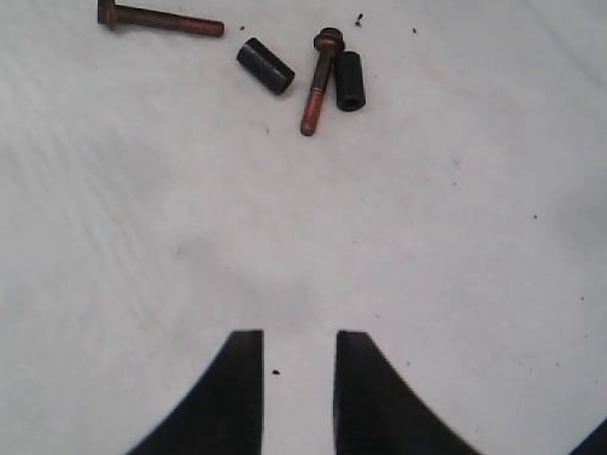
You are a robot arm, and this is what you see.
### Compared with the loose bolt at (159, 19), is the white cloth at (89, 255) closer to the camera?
Yes

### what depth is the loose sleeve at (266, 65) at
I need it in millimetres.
362

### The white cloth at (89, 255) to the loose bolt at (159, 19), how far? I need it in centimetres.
15.3

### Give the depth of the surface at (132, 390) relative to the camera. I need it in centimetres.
28.9

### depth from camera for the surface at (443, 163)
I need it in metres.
0.388

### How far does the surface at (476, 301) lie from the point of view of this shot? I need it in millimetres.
354

